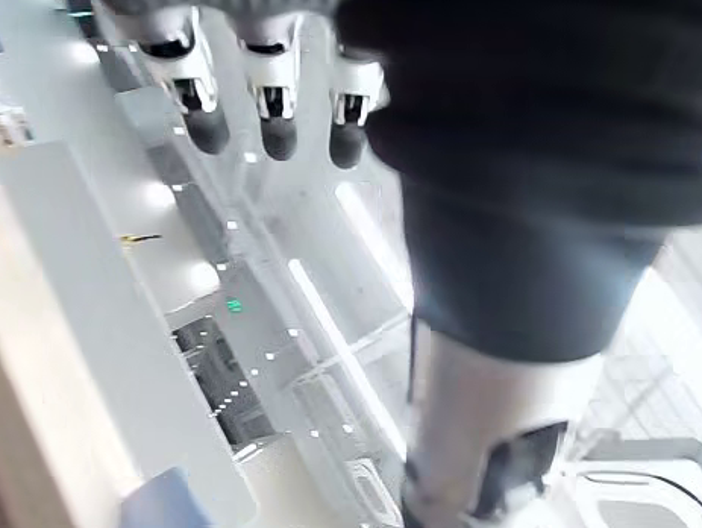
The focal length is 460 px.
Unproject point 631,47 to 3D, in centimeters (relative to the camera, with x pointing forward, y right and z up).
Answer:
(10.5, 6.3, 4.9)

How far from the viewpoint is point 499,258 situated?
83 mm

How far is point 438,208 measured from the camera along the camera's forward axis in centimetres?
8.5

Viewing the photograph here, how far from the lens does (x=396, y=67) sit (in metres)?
0.080

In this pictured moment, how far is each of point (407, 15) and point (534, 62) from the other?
0.031 m

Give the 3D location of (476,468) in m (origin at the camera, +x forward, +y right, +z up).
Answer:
(0.153, 0.042, -0.068)

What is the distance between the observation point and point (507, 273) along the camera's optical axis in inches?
3.26

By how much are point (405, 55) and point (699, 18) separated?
7.7cm

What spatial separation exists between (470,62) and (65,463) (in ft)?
0.491

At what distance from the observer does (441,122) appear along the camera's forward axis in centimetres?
8.0

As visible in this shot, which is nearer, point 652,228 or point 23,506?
point 652,228

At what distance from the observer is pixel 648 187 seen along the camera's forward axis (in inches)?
2.75

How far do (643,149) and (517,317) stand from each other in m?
0.032

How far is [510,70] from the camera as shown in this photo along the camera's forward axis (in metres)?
0.080

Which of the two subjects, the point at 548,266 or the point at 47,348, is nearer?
the point at 548,266

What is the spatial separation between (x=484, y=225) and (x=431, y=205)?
0.034ft

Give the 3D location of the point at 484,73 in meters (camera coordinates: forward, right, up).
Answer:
(0.080, 0.023, 0.033)

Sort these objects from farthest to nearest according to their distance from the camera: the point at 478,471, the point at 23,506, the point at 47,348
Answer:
the point at 47,348 → the point at 478,471 → the point at 23,506

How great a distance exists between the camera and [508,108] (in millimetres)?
80

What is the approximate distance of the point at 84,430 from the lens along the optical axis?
0.169 meters

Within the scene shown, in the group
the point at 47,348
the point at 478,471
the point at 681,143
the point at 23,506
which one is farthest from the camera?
the point at 47,348

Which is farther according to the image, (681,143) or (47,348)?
(47,348)
